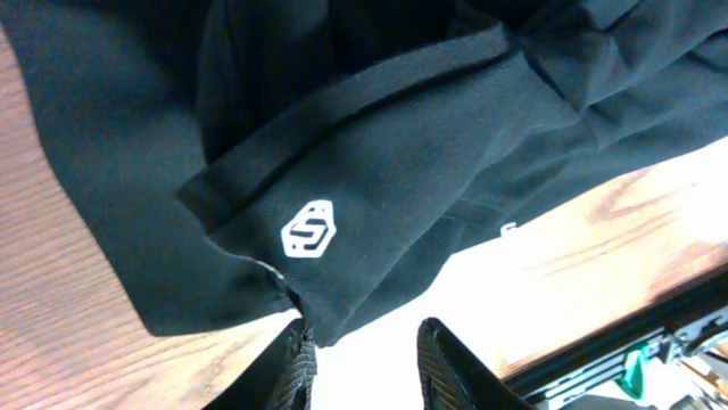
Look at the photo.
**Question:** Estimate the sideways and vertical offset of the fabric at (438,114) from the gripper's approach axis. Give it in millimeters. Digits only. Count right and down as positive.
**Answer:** [23, -47]

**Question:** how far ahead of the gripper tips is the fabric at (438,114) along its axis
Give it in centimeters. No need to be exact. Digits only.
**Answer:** 5

